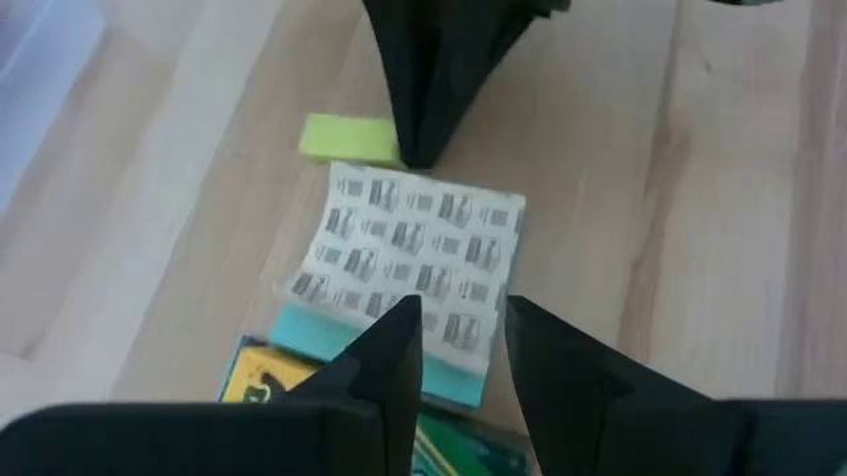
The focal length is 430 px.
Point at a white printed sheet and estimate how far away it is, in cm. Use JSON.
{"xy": [416, 237], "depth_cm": 17.1}
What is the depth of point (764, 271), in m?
0.146
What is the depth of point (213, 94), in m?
0.214
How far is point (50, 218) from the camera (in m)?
0.210
